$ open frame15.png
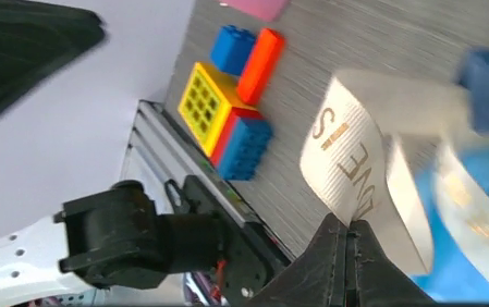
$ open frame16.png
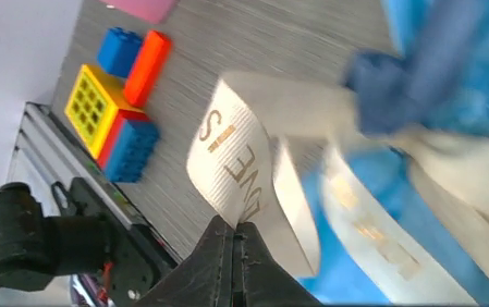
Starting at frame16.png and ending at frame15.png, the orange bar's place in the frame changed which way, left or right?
right

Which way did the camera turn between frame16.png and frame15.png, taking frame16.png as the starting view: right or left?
left

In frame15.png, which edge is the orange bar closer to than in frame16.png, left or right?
right

